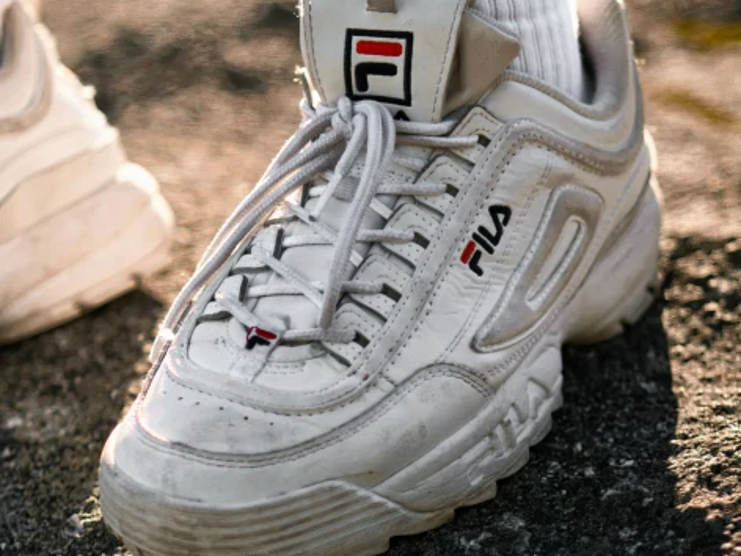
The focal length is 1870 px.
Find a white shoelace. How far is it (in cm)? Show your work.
Pixel: (275, 189)
Edges: (153, 358), (432, 123)
Apparent size = √((432 - 153)² + (358 - 123)²) = 365 px
Physical size ≈ 11.4 cm
Distance from the camera = focal length · physical size / apparent size = 1870 · 11.4 / 365 = 58.4 cm
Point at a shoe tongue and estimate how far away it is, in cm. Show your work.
Pixel: (399, 38)
Edges: (302, 11), (506, 66)
Apparent size = √((506 - 302)² + (66 - 11)²) = 211 px
Physical size ≈ 6.6 cm
Distance from the camera = focal length · physical size / apparent size = 1870 · 6.6 / 211 = 58.5 cm
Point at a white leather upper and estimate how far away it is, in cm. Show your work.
Pixel: (429, 280)
Edges: (193, 497), (631, 54)
Apparent size = √((631 - 193)² + (497 - 54)²) = 623 px
Physical size ≈ 19.1 cm
Distance from the camera = focal length · physical size / apparent size = 1870 · 19.1 / 623 = 57.3 cm
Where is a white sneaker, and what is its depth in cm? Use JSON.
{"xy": [388, 286], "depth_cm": 57.1}
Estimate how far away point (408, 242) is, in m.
0.577
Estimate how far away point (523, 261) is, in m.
0.594
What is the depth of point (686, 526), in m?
0.548
